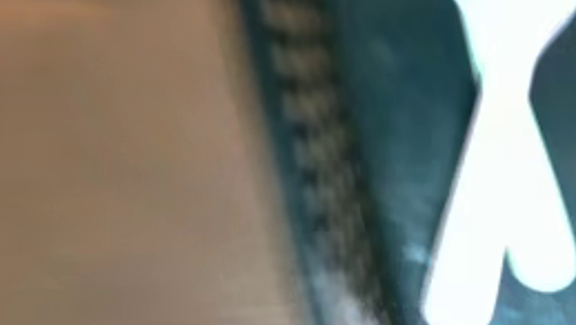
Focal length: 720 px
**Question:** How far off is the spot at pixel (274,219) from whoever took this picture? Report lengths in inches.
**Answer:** about 10.7 in

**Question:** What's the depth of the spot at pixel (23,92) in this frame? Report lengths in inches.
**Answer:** about 11.1 in

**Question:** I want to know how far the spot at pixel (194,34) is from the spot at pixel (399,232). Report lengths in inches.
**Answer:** about 4.0 in

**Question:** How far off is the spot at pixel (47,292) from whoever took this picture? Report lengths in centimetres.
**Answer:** about 29.6 cm

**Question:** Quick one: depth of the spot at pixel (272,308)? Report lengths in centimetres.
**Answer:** about 28.0 cm

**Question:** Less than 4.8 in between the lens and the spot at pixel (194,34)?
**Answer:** no

